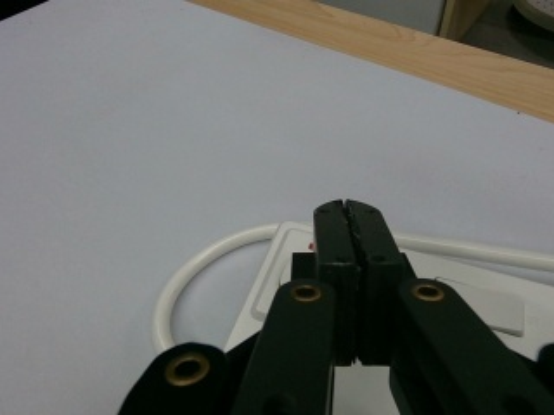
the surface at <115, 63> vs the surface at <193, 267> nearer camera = The surface at <193, 267>
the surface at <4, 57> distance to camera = 0.309 m
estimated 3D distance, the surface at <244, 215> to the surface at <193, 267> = 0.037 m
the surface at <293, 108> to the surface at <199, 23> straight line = 0.143 m
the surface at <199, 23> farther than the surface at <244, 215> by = 0.131 m
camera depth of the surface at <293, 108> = 0.236 m
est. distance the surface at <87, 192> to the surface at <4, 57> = 0.184 m
